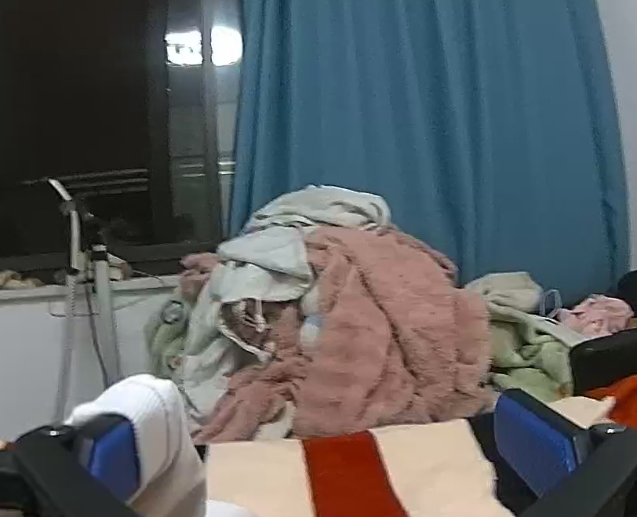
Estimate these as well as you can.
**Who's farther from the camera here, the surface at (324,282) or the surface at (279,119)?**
The surface at (279,119)

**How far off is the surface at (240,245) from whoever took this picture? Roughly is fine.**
1.4 m

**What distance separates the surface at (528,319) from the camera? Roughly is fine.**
1.4 m

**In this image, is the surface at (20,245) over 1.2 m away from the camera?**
Yes

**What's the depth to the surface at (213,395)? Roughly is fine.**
1.3 m

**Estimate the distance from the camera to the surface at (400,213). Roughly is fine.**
1.8 m

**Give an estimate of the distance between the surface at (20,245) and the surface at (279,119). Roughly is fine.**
1.0 m

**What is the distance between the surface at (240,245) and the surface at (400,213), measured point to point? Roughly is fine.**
0.6 m

